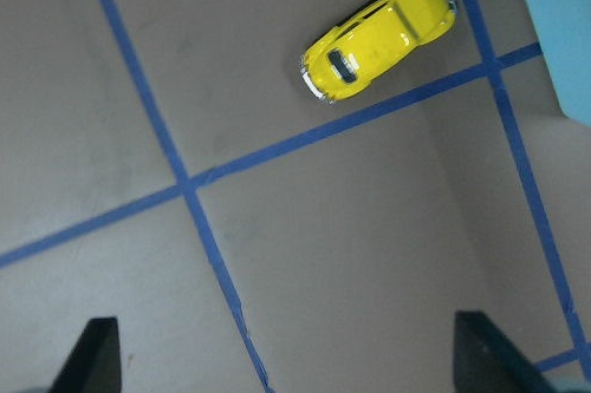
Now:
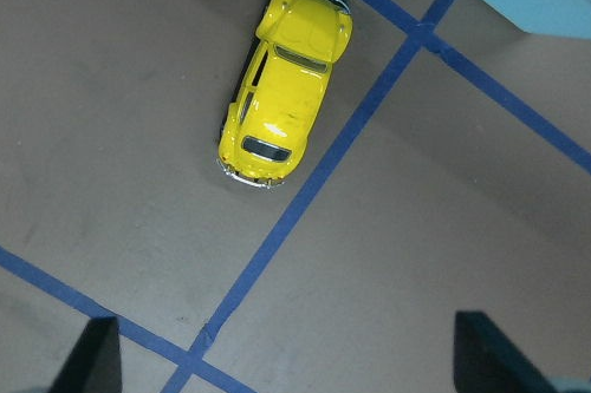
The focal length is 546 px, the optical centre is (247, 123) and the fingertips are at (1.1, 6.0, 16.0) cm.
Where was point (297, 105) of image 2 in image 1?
[383, 48]
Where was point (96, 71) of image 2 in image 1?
out of view
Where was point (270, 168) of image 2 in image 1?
[333, 84]
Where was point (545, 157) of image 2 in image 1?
[518, 212]
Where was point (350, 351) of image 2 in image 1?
[295, 258]
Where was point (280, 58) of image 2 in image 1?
[393, 11]
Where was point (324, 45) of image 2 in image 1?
[425, 24]
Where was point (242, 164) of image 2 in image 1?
[316, 70]
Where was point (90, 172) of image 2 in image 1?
[212, 10]
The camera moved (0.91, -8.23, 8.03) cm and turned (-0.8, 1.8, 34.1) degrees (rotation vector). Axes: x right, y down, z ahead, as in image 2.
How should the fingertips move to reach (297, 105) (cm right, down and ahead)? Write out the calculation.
In image 1: (383, 48)
Lens distortion: small
Without the rotation = (383, 48) rotated by (0.8, -1.8, -34.1) degrees = (299, -17)
Disparity in y = -17 - 105 = -122 px
Pixels from centre = -17 - 123 = -140 px
Depth = (focal length * move down - pixels from centre * move ahead) / disparity = (546 * (-8.23) - (-140) * 8.03) / (-122) = (-4493.58 - (-1124.2)) / (-122) = -3369.38 / (-122) = 27.6 cm
Right of the camera = (x - centre x) * depth / focal length = (297 - 247) * 27.6 / 546 = 2.5 cm
Down from the camera = (y - centre y) * depth / focal length = (105 - 123) * 27.6 / 546 = -0.9 cm
Offset = (right, down, depth) - fingertips = (2.5, -0.9, 27.6) - (1.1, 6.0, 16.0) = (1.4, -6.9, 11.6) cm
Would closing now pinch that exact spot? no
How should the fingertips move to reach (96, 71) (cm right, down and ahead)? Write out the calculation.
In image 1: out of view, so can't triangulate
Depth ≈ 30.1 cm
Right of the camera = (x - centre x) * depth / focal length = (96 - 247) * 30.1 / 546 = -8.3 cm
Down from the camera = (y - centre y) * depth / focal length = (71 - 123) * 30.1 / 546 = -2.9 cm
Offset = (right, down, depth) - fingertips = (-8.3, -2.9, 30.1) - (1.1, 6.0, 16.0) = (-9.4, -8.9, 14.1) cm
Would closing now pinch that exact spot? no
